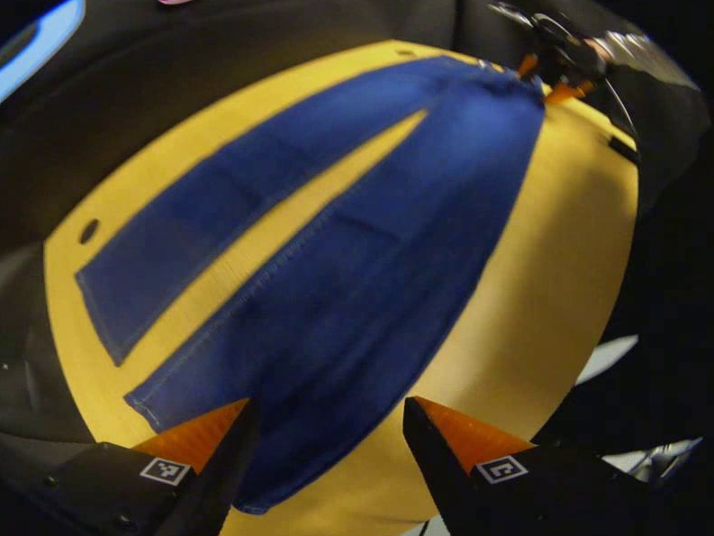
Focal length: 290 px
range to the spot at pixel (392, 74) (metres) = 0.425
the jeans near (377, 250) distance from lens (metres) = 0.248
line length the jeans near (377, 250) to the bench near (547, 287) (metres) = 0.166
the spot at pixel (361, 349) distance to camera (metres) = 0.204
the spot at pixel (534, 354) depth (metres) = 0.199
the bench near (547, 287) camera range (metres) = 0.226
